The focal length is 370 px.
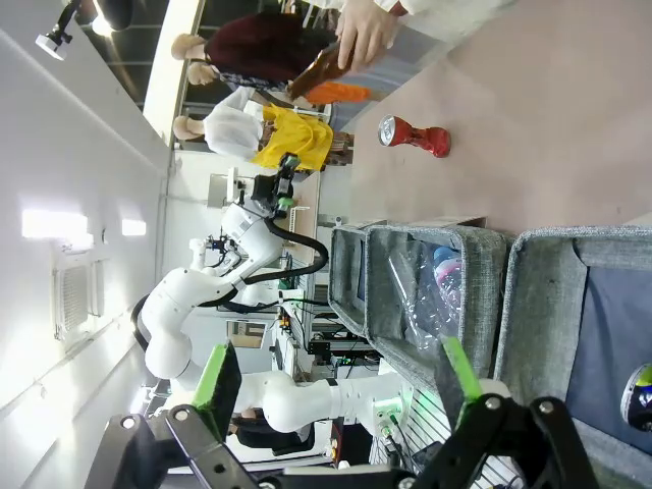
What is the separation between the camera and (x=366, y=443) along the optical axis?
6.344 feet

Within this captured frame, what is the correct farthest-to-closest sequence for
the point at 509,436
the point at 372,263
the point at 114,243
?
the point at 114,243 → the point at 372,263 → the point at 509,436

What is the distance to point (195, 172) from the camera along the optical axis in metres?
5.977

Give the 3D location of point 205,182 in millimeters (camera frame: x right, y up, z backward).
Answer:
(-2084, 1182, -6010)

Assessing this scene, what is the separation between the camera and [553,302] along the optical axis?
0.342 meters

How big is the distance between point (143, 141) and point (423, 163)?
4.598 m

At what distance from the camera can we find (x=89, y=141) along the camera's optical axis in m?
2.673

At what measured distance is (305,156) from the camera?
2419mm

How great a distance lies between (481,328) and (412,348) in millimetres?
235

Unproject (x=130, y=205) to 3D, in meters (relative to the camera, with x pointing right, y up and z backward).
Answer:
(-2.365, 0.561, -3.992)

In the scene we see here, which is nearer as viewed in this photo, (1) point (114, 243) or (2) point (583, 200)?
(2) point (583, 200)

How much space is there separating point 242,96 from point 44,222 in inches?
67.21

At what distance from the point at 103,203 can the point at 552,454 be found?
384.4 centimetres

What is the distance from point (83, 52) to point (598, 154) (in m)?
3.330

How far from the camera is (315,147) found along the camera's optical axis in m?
2.416

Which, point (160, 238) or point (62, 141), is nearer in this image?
point (62, 141)

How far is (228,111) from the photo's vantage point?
2397mm

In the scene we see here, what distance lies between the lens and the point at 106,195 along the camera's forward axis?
10.565 ft

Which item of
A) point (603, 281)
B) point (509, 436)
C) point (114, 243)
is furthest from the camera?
point (114, 243)

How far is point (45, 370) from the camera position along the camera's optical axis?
1.930m

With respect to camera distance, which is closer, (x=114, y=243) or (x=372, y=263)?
(x=372, y=263)

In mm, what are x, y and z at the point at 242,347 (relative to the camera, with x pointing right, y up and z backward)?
(-856, -984, -3611)

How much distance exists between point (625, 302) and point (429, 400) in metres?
0.685
